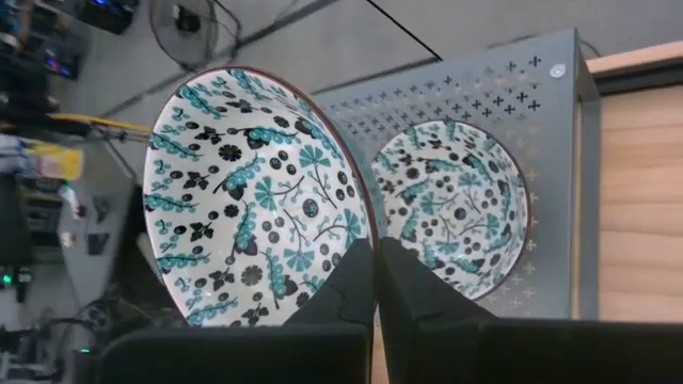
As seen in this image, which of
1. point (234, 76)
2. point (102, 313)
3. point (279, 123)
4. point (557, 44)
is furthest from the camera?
point (102, 313)

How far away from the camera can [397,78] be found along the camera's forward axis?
1.049 feet

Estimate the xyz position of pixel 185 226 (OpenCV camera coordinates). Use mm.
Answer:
(-74, 16, 167)

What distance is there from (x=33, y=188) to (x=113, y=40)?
443.5 centimetres

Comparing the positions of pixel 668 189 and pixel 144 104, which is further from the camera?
pixel 144 104

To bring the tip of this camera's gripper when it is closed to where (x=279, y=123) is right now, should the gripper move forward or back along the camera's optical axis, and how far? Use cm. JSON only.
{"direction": "forward", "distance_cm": 4.5}

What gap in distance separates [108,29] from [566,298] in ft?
17.922

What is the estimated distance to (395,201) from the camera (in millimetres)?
263

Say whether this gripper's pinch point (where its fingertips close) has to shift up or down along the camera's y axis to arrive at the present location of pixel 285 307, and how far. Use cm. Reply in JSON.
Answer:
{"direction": "down", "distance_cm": 3.4}

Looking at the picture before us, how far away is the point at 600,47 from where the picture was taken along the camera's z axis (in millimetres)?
1017

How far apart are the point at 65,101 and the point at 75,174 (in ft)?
18.754

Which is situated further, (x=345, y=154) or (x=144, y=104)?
(x=144, y=104)

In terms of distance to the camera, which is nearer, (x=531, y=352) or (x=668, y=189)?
(x=531, y=352)

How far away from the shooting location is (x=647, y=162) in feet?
1.031

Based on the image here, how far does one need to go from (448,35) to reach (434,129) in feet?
4.368

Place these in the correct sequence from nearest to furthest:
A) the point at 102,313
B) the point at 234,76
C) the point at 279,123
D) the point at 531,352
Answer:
1. the point at 531,352
2. the point at 234,76
3. the point at 279,123
4. the point at 102,313

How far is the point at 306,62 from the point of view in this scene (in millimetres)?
1937

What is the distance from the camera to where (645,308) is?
30.6 centimetres

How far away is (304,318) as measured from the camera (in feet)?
0.195

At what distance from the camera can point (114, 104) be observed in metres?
4.161

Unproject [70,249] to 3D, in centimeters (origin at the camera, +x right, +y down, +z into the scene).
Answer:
(-84.2, 17.2, 107.7)

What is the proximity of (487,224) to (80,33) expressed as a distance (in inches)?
269.35

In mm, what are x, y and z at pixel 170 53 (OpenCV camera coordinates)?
(-1120, -935, 2285)

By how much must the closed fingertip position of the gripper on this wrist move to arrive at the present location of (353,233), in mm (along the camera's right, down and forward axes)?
(-4, -2, 40)

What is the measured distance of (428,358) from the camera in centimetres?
5.8

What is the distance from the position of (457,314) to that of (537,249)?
8.02 inches

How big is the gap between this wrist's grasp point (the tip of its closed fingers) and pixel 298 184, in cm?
6.8
